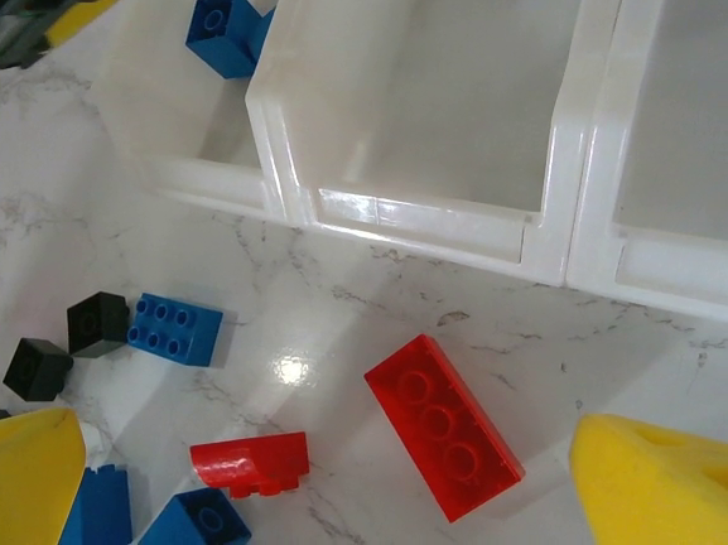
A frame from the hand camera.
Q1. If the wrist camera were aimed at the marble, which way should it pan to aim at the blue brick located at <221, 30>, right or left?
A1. Left.

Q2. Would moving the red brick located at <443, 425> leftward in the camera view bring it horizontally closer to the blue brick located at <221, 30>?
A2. Yes.

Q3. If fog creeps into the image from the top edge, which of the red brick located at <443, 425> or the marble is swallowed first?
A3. The marble.

